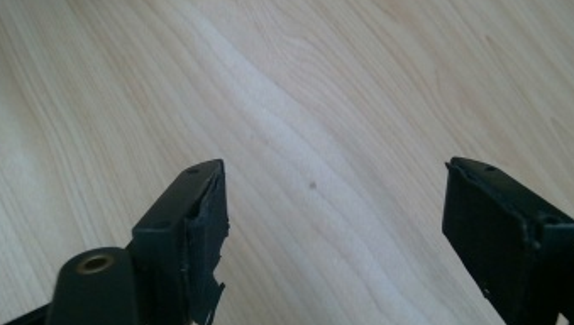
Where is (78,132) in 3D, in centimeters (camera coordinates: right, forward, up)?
(-9.9, 18.0, 1.4)

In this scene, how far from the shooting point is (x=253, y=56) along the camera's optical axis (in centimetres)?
21.5

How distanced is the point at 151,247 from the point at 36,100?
0.513ft

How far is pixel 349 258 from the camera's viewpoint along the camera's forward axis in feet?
0.611

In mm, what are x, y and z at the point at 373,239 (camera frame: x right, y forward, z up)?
(46, 192, -40)

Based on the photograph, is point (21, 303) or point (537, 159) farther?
point (537, 159)

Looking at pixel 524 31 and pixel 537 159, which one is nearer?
pixel 537 159

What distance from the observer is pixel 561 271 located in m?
0.064

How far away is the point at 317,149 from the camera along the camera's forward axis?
203mm

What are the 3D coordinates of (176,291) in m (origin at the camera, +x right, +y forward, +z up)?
(-0.020, 0.069, -0.024)

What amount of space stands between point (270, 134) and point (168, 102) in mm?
55

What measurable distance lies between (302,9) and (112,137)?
0.139 meters

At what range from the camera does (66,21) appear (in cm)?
19.9

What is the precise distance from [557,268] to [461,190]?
27mm

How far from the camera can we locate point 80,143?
17.8 centimetres

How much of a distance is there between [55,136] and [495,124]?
255 mm

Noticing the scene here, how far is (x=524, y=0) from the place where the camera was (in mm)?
290

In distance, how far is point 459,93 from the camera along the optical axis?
0.240 metres

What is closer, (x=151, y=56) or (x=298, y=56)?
(x=151, y=56)

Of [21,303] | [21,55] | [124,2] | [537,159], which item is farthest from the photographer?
[537,159]

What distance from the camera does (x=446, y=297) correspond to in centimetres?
19.0

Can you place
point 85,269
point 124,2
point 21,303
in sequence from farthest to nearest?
point 124,2
point 21,303
point 85,269

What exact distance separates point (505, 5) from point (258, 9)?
0.665 feet
